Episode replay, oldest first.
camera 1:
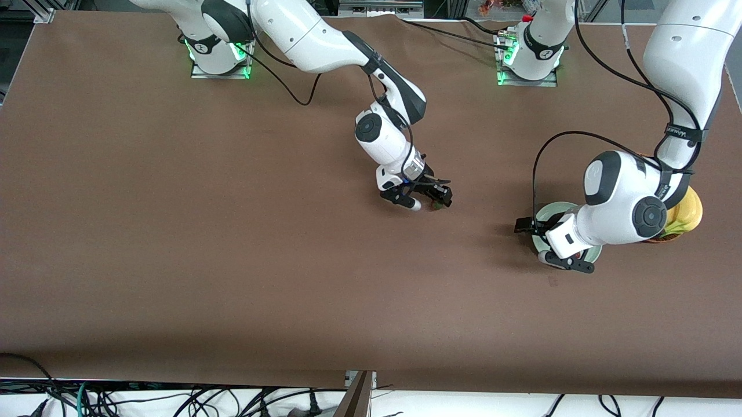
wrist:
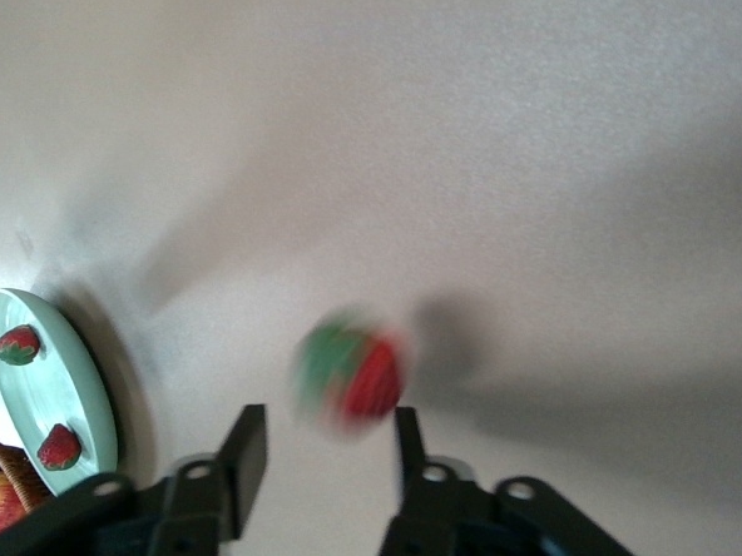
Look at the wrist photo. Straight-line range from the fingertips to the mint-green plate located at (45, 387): 420 millimetres.
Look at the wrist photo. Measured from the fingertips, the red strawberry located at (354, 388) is 22 millimetres away.
